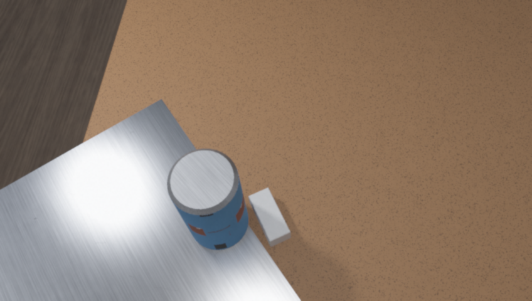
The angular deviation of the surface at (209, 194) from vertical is 90°.
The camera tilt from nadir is 27°.
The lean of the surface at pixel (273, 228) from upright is 90°.
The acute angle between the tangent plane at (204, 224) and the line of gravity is 0°.
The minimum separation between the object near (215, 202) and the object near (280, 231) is 0.7 centimeters.
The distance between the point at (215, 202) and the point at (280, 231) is 11.5 centimeters.
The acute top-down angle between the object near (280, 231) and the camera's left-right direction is 65°.
